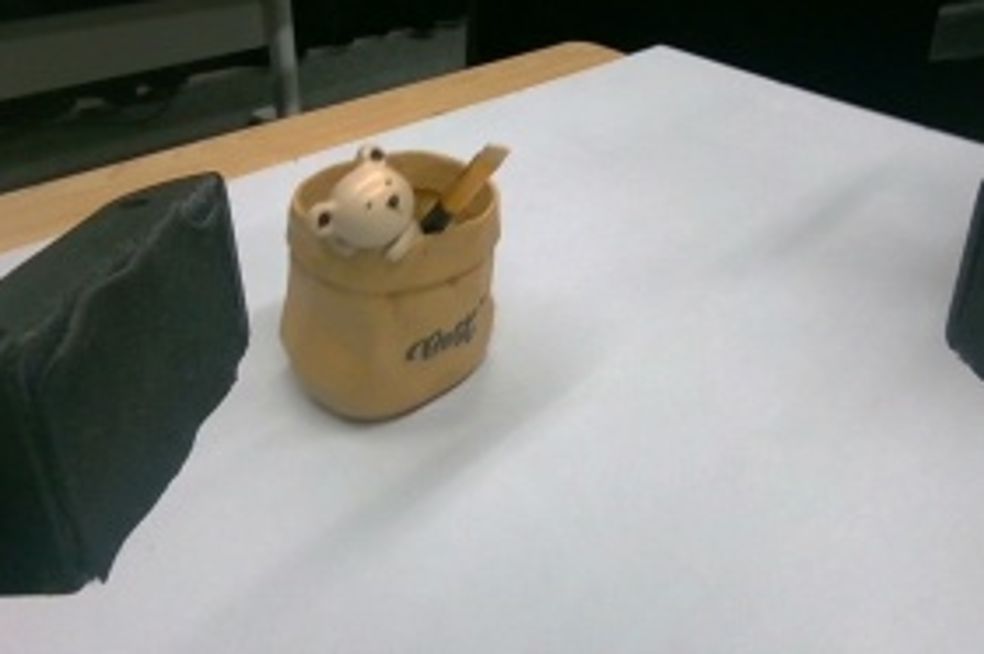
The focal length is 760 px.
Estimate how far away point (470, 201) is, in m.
0.306
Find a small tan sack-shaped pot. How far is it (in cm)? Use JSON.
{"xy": [393, 288], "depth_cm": 26.0}
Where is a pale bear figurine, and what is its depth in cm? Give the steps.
Location: (362, 197)
Opposite edges: (337, 183), (410, 243)
Span in the image = sqrt((410 - 337)**2 + (243 - 183)**2) = 94 px
Actual span ~ 3.1 cm
Distance = focal length * actual span / span in the image = 760 * 3.1 / 94 = 25.1 cm
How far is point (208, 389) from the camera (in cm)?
8.1
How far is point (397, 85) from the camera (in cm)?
234.0
